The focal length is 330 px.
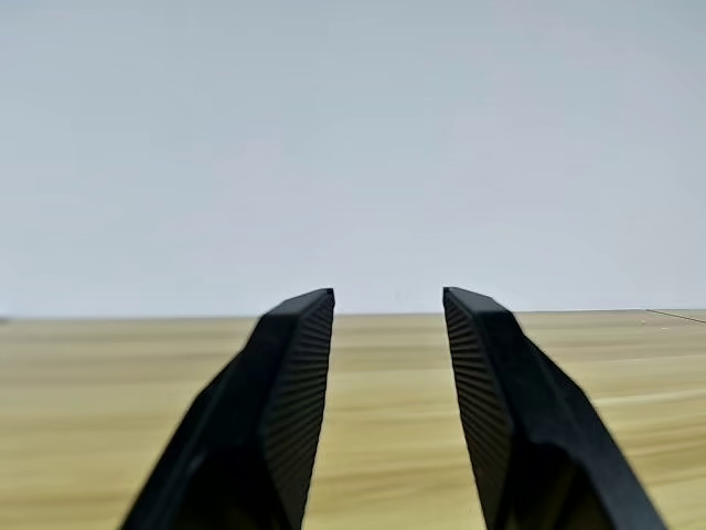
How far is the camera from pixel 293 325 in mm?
70

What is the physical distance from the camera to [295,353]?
66 millimetres

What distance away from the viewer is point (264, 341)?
0.218 feet

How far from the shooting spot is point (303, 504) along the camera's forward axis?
0.228 ft

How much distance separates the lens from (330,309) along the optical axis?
0.092 m

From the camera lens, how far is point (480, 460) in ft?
0.223

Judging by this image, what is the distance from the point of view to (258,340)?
0.219ft

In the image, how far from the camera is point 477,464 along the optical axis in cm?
7.0

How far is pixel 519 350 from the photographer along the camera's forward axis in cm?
6.4
